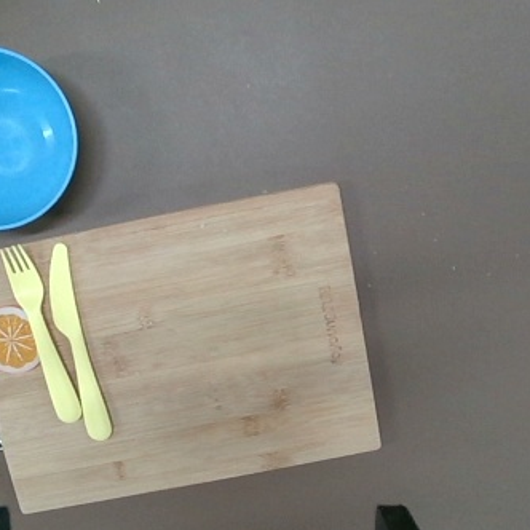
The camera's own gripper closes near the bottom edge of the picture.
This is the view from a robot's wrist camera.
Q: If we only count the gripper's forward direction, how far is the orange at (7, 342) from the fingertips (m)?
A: 0.359
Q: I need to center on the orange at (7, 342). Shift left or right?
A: left
